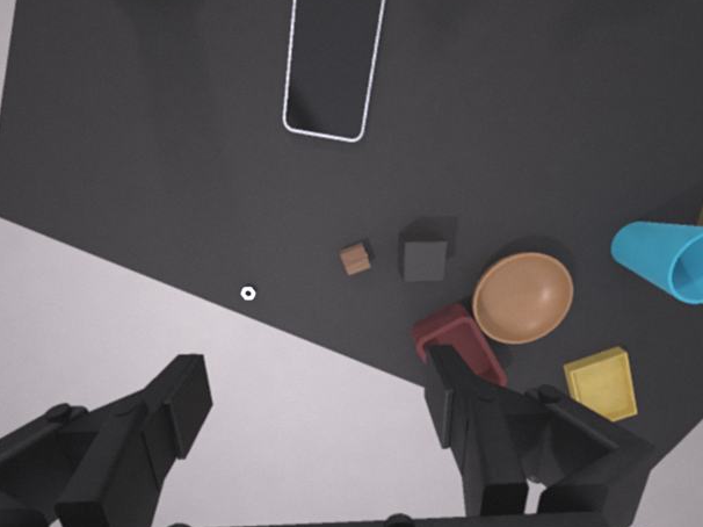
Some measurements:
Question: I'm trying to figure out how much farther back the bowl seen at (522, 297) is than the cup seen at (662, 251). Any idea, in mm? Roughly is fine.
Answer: 79 millimeters

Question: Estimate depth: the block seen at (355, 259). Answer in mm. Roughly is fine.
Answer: 349 millimeters

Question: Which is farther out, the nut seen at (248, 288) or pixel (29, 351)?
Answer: pixel (29, 351)

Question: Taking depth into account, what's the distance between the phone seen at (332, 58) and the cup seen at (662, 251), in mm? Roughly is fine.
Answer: 343 millimeters

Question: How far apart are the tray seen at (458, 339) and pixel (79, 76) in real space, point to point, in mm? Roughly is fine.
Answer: 466 millimeters

